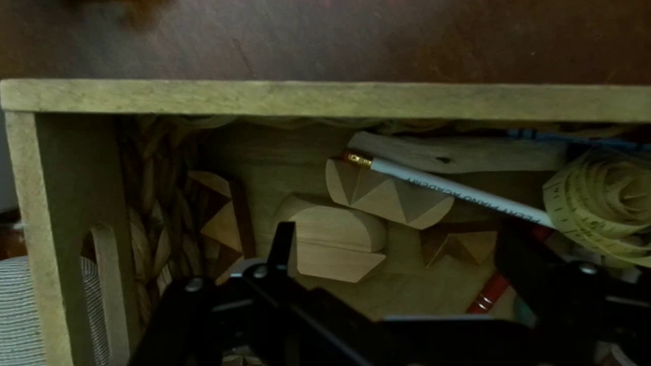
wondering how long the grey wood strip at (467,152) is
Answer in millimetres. 110 millimetres
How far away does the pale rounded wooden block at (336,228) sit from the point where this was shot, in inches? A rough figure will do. 9 inches
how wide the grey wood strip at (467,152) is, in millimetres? 20 millimetres
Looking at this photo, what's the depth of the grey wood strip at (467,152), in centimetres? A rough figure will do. 20 centimetres
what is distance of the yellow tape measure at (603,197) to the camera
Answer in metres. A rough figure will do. 0.17 metres
